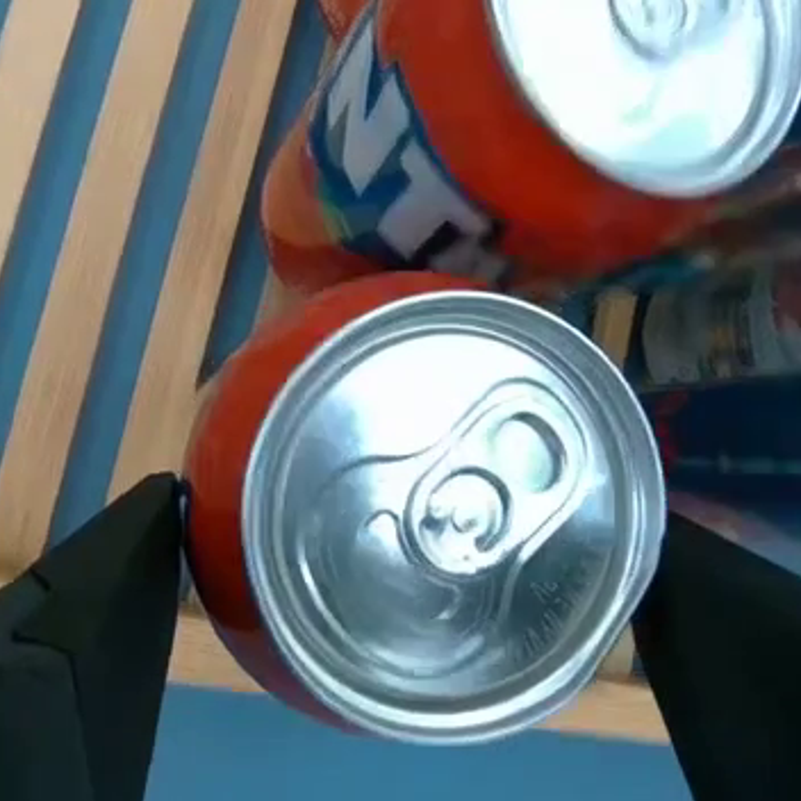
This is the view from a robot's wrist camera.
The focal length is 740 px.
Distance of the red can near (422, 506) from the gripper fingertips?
2.6 centimeters

